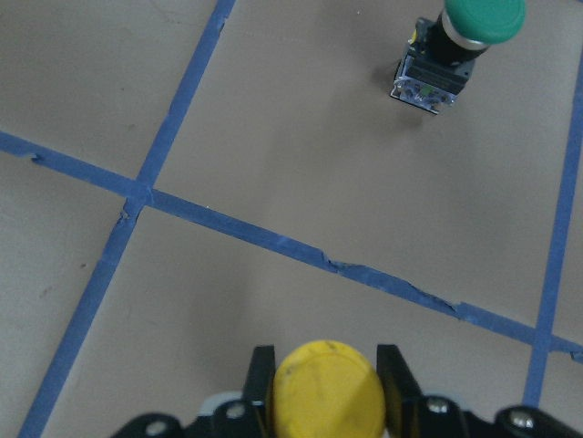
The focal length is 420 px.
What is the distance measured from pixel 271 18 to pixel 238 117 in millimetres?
69

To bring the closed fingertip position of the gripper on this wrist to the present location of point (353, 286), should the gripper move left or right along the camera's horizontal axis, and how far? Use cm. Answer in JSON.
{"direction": "right", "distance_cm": 2.1}

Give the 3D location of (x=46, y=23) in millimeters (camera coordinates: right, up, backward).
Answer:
(-142, 113, -242)

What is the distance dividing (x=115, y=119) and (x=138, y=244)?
7.1 centimetres

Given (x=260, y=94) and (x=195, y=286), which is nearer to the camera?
(x=195, y=286)

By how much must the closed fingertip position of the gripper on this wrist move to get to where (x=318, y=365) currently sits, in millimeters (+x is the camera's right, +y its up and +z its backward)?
(-4, 10, 22)

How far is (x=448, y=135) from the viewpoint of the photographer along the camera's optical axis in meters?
0.258

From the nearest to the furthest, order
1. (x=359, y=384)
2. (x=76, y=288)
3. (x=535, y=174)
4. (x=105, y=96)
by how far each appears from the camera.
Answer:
(x=359, y=384) < (x=76, y=288) < (x=105, y=96) < (x=535, y=174)

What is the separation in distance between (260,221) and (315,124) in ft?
0.219

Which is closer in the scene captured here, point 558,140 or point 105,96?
point 105,96

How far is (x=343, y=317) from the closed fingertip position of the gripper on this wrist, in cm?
6.9

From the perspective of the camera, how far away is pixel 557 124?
0.879 ft

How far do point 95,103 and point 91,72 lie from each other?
0.76 inches

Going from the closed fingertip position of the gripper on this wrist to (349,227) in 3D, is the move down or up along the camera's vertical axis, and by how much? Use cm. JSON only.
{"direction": "up", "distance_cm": 5.3}

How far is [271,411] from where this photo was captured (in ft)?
0.430

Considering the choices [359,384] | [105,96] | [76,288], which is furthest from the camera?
[105,96]

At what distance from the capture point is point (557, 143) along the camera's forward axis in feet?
0.870

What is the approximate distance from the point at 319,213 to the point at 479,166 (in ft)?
0.339

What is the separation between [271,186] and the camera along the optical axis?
238 mm

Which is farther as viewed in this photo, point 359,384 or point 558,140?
point 558,140

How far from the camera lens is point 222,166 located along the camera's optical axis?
237 millimetres

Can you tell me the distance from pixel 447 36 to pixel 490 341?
0.163 metres

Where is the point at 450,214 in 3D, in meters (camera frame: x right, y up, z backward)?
(0.092, 0.002, -0.247)

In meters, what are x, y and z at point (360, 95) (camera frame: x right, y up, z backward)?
(0.040, 0.075, -0.256)

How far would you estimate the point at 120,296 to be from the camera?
0.217m

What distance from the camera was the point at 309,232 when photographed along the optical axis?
0.771 feet

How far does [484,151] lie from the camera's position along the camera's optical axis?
258 millimetres
